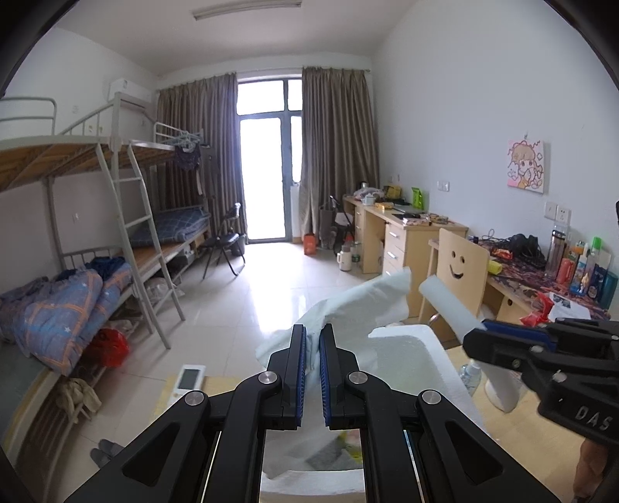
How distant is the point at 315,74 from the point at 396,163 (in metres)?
1.819

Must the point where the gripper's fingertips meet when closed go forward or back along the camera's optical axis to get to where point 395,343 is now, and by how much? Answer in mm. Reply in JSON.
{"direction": "forward", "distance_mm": 105}

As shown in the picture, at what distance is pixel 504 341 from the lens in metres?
0.091

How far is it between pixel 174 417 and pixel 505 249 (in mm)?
1395

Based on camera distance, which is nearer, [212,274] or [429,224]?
[429,224]

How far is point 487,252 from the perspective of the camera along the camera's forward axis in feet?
2.239

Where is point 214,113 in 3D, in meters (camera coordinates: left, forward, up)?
(1.381, 2.677, 2.232)

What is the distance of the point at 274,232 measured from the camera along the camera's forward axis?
143.39 inches

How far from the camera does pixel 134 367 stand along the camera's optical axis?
1.175 m

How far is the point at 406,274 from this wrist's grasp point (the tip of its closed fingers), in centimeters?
7.5

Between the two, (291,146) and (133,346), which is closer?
(133,346)

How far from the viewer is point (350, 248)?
2606 millimetres

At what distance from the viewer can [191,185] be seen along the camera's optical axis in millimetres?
3058

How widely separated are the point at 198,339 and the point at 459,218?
2.183 metres

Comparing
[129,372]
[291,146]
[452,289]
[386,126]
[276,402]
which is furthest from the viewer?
[291,146]

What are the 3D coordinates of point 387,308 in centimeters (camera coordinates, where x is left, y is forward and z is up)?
(-4.7, 14.2, -2.5)

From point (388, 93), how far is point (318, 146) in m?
1.267

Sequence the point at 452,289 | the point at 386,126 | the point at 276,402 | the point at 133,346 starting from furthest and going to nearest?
the point at 386,126, the point at 133,346, the point at 452,289, the point at 276,402

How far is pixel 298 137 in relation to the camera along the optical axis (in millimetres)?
3136

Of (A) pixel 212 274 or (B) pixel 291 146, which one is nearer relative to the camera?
(A) pixel 212 274

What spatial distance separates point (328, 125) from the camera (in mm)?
2937

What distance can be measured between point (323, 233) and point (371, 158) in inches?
52.62

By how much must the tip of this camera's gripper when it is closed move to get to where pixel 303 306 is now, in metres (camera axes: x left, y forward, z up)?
(0.069, 1.860, -0.278)

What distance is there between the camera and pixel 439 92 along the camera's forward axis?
142.6 cm

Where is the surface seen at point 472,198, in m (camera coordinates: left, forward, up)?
(-1.178, 1.393, 0.516)

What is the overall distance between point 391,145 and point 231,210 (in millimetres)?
2130

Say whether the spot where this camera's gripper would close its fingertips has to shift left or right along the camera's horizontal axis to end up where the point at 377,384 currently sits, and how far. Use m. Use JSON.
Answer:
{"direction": "right", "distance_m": 0.023}
